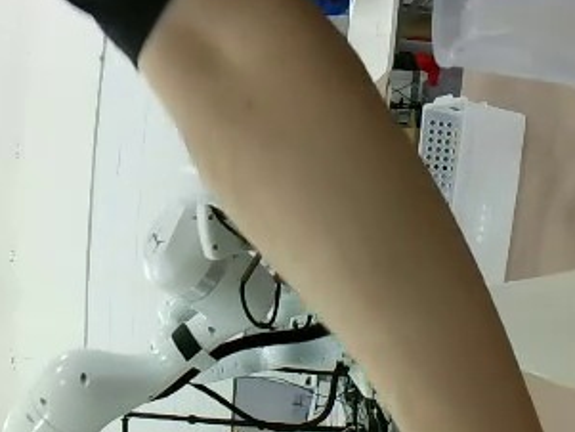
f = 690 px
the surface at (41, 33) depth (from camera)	4220 millimeters.
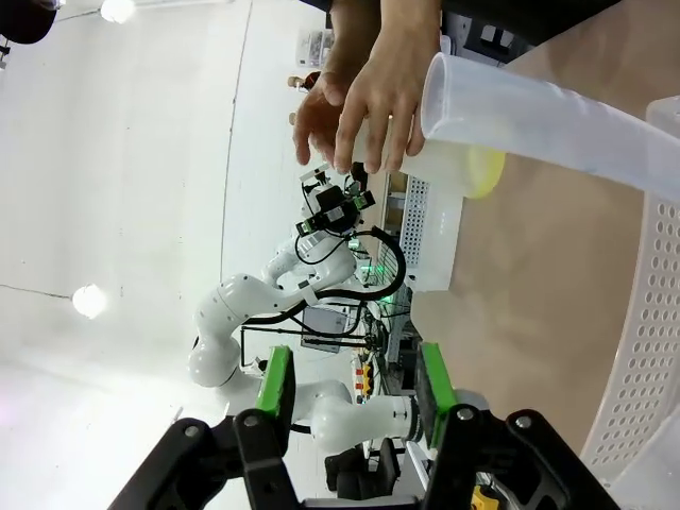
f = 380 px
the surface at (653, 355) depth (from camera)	207 millimeters.
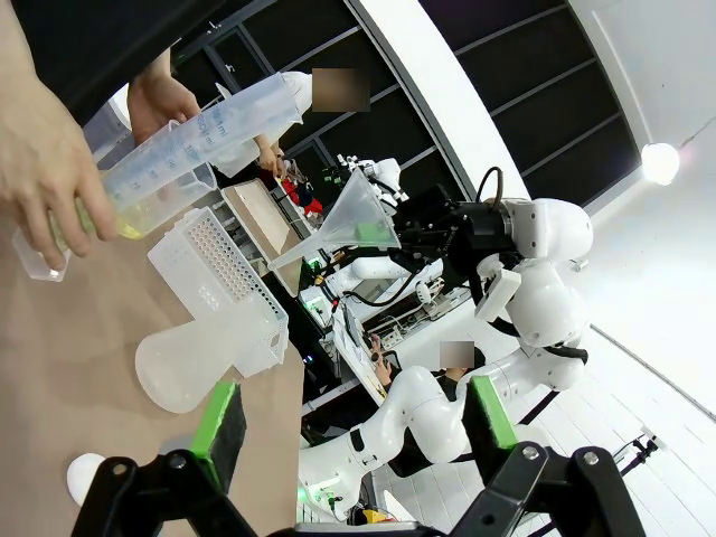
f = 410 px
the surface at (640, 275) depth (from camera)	3247 millimeters.
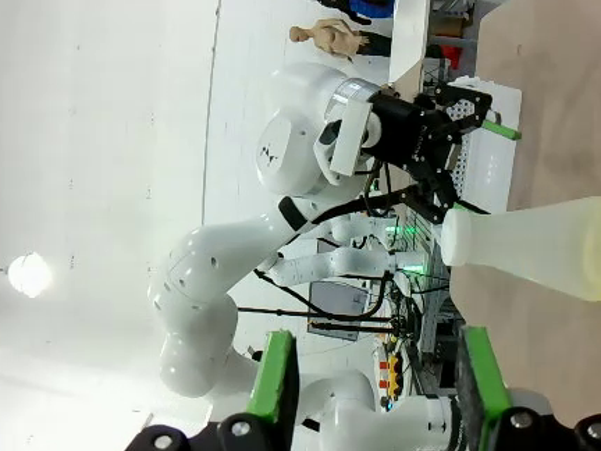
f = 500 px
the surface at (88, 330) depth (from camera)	4684 millimeters.
